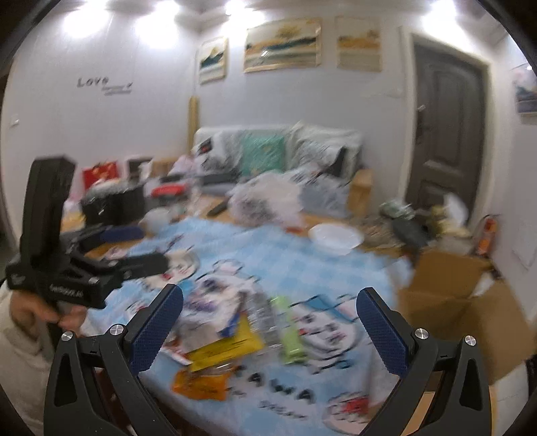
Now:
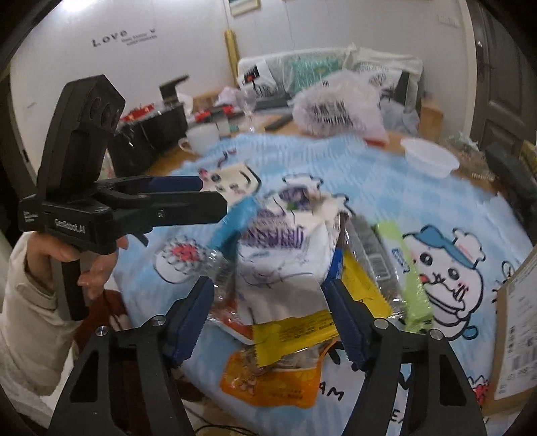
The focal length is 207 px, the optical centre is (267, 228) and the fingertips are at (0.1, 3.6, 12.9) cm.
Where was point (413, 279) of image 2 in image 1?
[292, 331]
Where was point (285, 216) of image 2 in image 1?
[205, 295]
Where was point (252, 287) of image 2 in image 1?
[187, 330]
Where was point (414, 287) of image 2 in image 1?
[292, 336]
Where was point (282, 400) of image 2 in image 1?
[207, 394]
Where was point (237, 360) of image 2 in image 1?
[181, 373]
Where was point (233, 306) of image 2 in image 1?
[178, 344]
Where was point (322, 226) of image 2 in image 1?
[223, 301]
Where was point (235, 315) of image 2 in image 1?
[179, 348]
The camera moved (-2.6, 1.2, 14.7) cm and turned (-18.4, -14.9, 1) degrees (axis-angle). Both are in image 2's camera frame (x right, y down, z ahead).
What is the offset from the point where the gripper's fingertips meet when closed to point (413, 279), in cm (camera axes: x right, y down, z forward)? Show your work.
In image 1: (292, 331)
Lens distortion: too large to triangulate
Estimated depth ≈ 16.2 cm
Right of the camera ≈ 14.4 cm
Down from the camera ≈ 5.0 cm
Offset = (right, down, depth) - fingertips = (14.4, 5.0, 16.2) - (0.1, 3.6, 12.9) = (14.3, 1.4, 3.3) cm
If I closed now, would that point be between the fingertips? no
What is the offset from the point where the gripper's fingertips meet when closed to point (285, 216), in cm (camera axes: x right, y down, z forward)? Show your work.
In image 1: (205, 295)
Lens distortion: too large to triangulate
Estimated depth ≈ 15.5 cm
Right of the camera = (x - centre x) * depth / focal length = (285 - 267) * 15.5 / 207 = 1.3 cm
Down from the camera = (y - centre y) * depth / focal length = (216 - 228) * 15.5 / 207 = -0.9 cm
Offset = (right, down, depth) - fingertips = (1.3, -0.9, 15.5) - (0.1, 3.6, 12.9) = (1.2, -4.5, 2.6) cm
If I closed now, would that point be between the fingertips? no
